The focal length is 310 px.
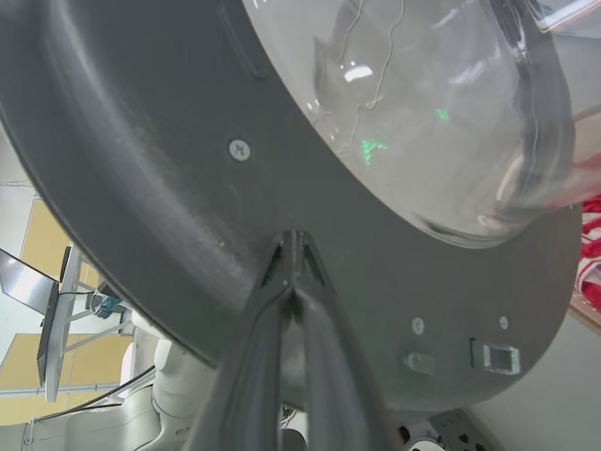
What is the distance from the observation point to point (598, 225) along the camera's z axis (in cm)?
43.5

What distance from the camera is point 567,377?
0.489 m

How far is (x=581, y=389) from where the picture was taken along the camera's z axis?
0.473 metres

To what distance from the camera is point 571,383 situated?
485 mm

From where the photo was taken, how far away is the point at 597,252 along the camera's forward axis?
414 mm

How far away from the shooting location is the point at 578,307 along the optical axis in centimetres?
40.0
